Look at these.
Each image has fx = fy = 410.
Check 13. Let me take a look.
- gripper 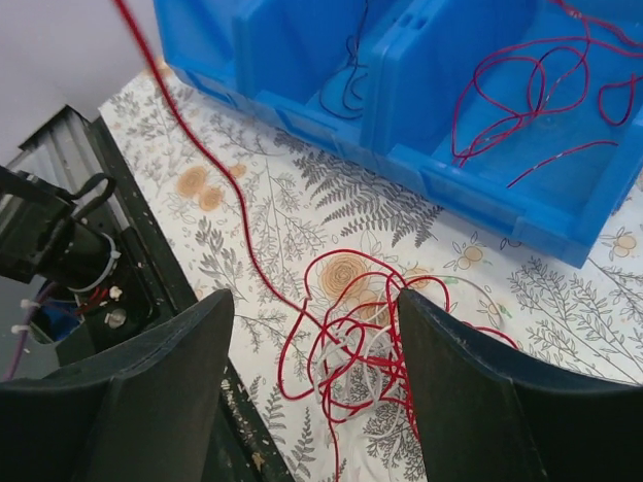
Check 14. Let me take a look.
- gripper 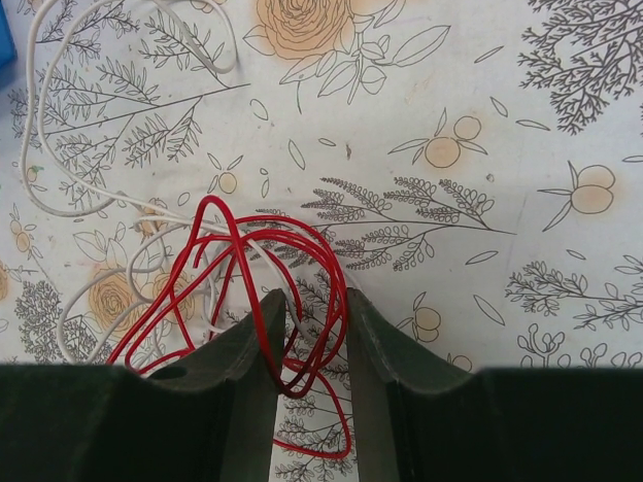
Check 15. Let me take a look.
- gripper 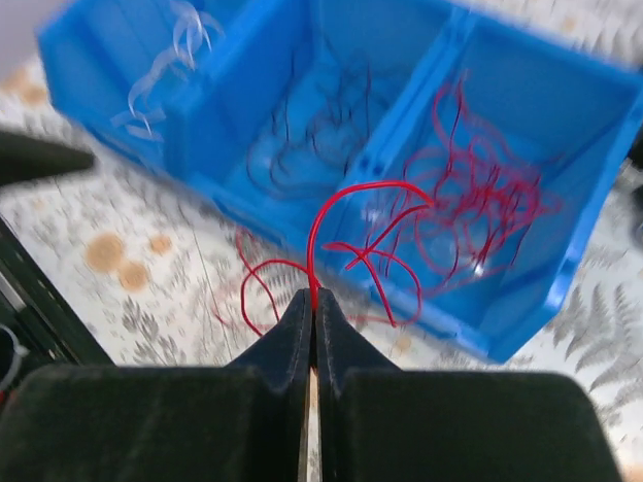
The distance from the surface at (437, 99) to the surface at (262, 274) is 21.7 cm.
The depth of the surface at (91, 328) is 36.9 cm.
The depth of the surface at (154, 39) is 43.5 cm.
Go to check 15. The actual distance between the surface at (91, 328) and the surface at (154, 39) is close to 30.7 cm.
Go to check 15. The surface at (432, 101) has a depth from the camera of 31.9 cm.
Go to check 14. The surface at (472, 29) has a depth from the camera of 13.1 cm.
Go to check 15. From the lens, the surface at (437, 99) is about 33.8 cm away.
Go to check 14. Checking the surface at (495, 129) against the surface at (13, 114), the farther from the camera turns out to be the surface at (13, 114).
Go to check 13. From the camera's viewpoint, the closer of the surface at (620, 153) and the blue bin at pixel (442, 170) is the surface at (620, 153).
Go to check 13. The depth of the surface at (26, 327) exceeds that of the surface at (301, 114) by 8.3 cm.
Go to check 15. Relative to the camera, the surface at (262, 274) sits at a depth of 38.0 cm.
